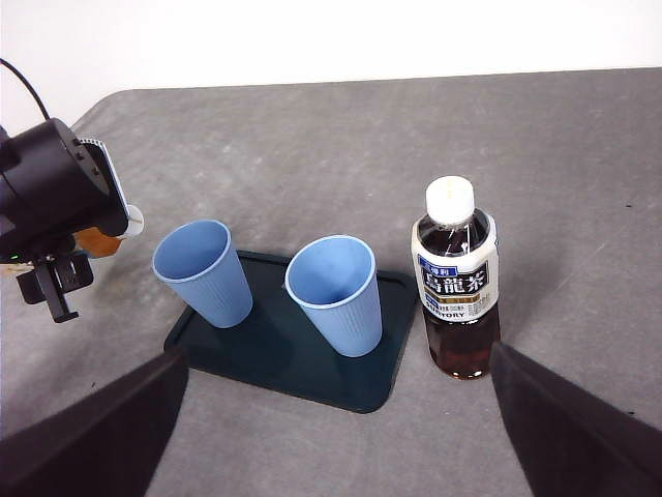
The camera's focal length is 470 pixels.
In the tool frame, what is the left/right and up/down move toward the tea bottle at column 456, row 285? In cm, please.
8.3 right, 7.3 down

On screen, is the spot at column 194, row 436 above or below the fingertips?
Below

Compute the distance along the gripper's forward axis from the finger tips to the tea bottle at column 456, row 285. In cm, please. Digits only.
19.5

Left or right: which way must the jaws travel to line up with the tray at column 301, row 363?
left

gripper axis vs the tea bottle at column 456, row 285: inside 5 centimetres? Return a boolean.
False

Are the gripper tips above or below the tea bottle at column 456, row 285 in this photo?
Below

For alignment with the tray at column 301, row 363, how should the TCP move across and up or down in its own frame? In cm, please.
3.9 left, 21.4 down

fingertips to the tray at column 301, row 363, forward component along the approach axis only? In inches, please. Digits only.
11.8

